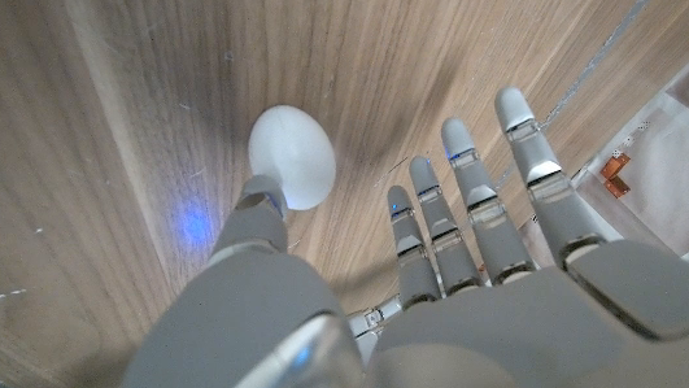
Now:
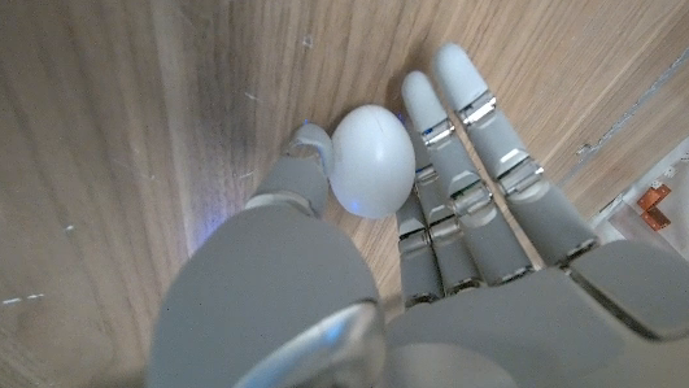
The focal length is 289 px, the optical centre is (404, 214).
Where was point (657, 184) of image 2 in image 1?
[617, 153]
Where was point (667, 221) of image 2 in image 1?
[627, 188]
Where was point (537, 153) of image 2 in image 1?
[484, 134]
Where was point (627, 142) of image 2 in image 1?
[578, 116]
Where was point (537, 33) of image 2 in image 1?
[454, 28]
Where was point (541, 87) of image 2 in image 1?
[472, 74]
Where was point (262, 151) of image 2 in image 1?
[206, 152]
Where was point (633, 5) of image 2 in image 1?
out of view
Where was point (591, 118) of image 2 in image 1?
[532, 98]
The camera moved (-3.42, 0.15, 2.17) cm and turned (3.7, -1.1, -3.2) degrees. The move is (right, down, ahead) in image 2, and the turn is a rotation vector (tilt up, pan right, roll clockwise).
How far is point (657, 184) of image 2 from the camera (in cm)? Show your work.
Match in image 1: (617, 153)
Lens distortion: small
Corrected for the turn = (617, 153) rotated by (-3.7, 1.1, 3.2) degrees = (626, 184)
Parallax in x = 626 - 657 = -31 px
Pixels from centre = 626 - 404 = 222 px
Depth = (focal length × move right - pixels from centre × move ahead) / parallax = (289 × (-3.42) - 222 × 2.17) / (-31) = (-988.38 - 481.74) / (-31) = -1470.12 / (-31) = 47.4 cm
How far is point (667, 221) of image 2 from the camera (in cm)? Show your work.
Match in image 1: (627, 188)
Lens distortion: small
Corrected for the turn = (627, 188) rotated by (-3.7, 1.1, 3.2) degrees = (636, 219)
Parallax in x = 636 - 667 = -31 px
Pixels from centre = 636 - 404 = 232 px
Depth = (focal length × move right - pixels from centre × move ahead) / parallax = (289 × (-3.42) - 232 × 2.17) / (-31) = (-988.38 - 503.44) / (-31) = -1491.82 / (-31) = 48.1 cm
